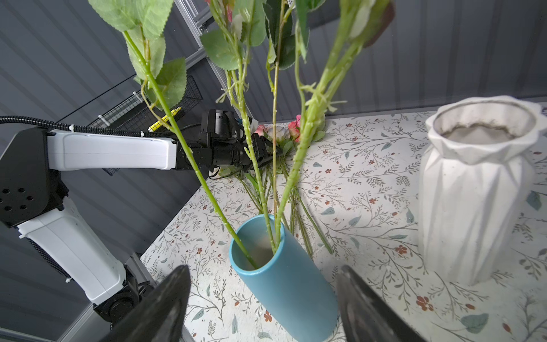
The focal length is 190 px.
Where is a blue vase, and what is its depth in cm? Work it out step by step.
Position in the image: (287, 284)
Edges: (259, 301), (311, 259)
Size in pixels = √((311 - 259)² + (301 - 259)²) = 67 px
Real size ≈ 7.7 cm
Distance from the camera = focal length · real size / size in pixels = 190 · 7.7 / 67 = 21.8 cm
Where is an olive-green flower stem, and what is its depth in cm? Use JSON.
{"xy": [143, 62], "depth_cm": 16.4}
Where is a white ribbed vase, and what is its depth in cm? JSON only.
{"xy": [477, 172], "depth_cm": 16.5}
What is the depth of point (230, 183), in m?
0.720
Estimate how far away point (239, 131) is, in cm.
47.2
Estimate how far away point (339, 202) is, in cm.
45.2
